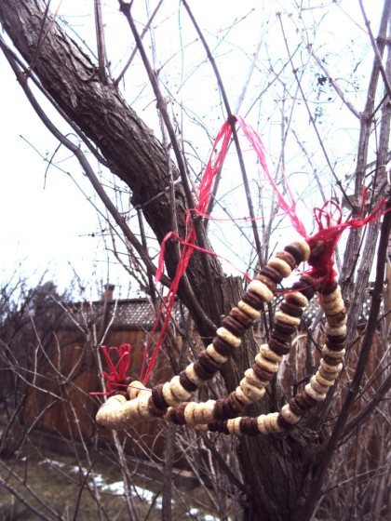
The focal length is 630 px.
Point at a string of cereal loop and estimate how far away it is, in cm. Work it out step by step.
Pixel: (254, 375)
Edge pixels: (116, 429), (340, 295)
Span in the image = √((340 - 116)² + (429 - 295)²) = 261 px
Actual span ≈ 15.7 cm
Distance = focal length · actual span / span in the image = 630 · 15.7 / 261 = 37.9 cm
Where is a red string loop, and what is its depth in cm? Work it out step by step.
Pixel: (116, 368)
Edge pixels: (110, 394), (123, 343)
Span in the image = √((123 - 110)² + (394 - 343)²) = 53 px
Actual span ≈ 3.6 cm
Distance = focal length · actual span / span in the image = 630 · 3.6 / 53 = 42.8 cm
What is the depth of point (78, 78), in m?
0.514
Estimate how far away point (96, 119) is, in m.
0.513
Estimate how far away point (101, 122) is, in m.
0.513
